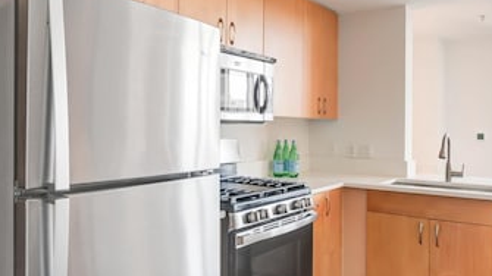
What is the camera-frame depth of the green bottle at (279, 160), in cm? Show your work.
Edges: (279, 139), (278, 177)
Actual size across the line of sight: about 29.6 cm
Size in the image = sqrt((279 - 278)^2 + (177 - 139)^2) = 38 px
Focal length: about 410 px
Depth = focal length * actual size / size in the image = 410 * 29.6 / 38 = 319.4 cm
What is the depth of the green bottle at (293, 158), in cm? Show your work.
Edges: (292, 139), (292, 178)
Actual size across the line of sight: about 30.4 cm
Size in the image = 178 - 139 = 39 px
Depth = focal length * actual size / size in the image = 410 * 30.4 / 39 = 319.6 cm
